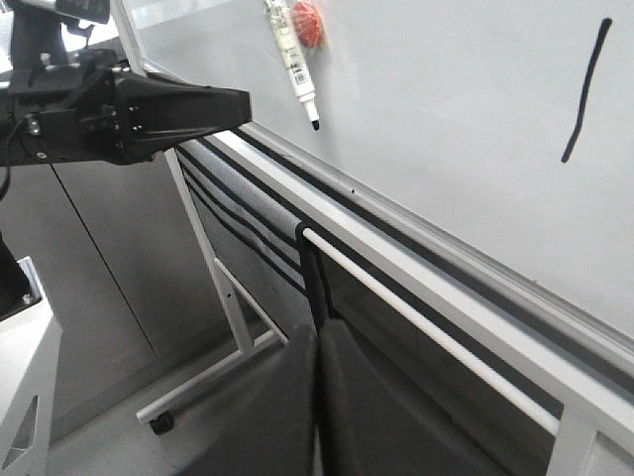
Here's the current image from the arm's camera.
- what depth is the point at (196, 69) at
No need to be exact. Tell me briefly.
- The point at (196, 69) is at a depth of 56 cm.
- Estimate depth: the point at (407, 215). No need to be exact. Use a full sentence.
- The camera's distance to the point at (407, 215) comes out to 33 cm.
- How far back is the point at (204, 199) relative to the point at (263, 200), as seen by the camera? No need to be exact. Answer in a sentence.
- Taking the point at (263, 200) as the reference, the point at (204, 199) is farther away by 21 cm.
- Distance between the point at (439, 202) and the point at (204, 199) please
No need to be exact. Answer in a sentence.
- As the crow flies, the point at (439, 202) to the point at (204, 199) is 56 cm.
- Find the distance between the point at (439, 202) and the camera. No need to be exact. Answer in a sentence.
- The point at (439, 202) lies at roughly 29 cm from the camera.
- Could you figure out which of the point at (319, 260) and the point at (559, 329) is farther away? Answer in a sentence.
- Checking the point at (319, 260) against the point at (559, 329), the farther from the camera turns out to be the point at (319, 260).
